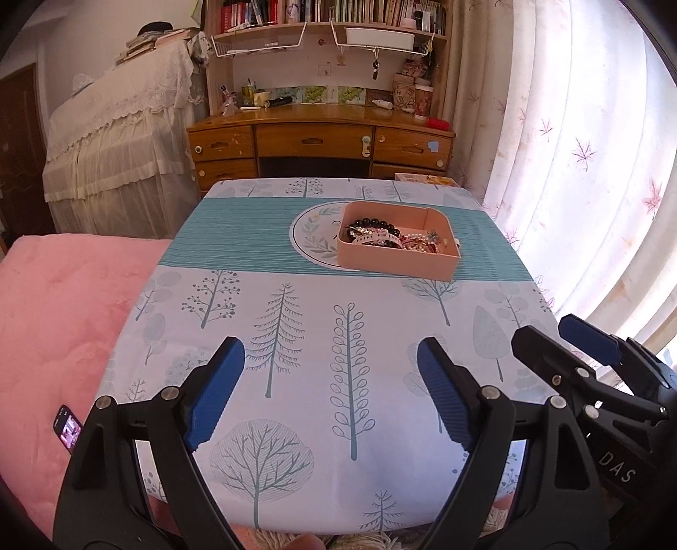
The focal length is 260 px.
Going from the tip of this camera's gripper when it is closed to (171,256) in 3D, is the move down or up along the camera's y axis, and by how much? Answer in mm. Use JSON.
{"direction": "up", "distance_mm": 51}

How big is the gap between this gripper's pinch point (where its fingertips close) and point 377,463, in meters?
0.165

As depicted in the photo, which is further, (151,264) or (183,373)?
(151,264)

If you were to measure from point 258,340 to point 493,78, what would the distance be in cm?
103.6

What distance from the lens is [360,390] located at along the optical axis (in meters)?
0.247

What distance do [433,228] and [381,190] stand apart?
183 millimetres

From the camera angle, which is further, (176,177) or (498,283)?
(176,177)

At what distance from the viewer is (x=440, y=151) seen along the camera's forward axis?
3.114ft

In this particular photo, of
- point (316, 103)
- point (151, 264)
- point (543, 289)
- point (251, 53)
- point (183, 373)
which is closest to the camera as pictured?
point (183, 373)

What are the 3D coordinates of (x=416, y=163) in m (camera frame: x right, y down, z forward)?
(0.357, -0.435, 1.001)

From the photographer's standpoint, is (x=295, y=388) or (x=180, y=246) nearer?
(x=295, y=388)

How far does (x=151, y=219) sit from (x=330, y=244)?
1230 mm

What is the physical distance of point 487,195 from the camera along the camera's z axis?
76.9 cm

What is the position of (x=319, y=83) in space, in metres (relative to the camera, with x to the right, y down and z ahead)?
(-0.074, -1.051, 1.231)

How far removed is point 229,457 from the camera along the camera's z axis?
18.5 cm

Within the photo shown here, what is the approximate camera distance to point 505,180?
0.653 m

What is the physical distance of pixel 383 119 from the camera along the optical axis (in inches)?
37.23

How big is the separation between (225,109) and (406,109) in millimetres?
925

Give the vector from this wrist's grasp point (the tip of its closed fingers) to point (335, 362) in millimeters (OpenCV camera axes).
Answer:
(4, 71, 141)

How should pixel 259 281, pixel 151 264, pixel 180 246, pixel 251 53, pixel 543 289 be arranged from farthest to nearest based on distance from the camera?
1. pixel 251 53
2. pixel 151 264
3. pixel 543 289
4. pixel 180 246
5. pixel 259 281

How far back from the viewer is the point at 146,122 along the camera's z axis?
861 mm

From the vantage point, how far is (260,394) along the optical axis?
240 millimetres

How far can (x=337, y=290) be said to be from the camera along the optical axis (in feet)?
1.147

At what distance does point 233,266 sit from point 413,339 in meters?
0.278

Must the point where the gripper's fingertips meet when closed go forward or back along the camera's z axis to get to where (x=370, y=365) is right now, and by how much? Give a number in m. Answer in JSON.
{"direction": "forward", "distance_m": 0.138}

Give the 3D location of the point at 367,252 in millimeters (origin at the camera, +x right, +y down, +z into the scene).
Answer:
(48, -19, 354)
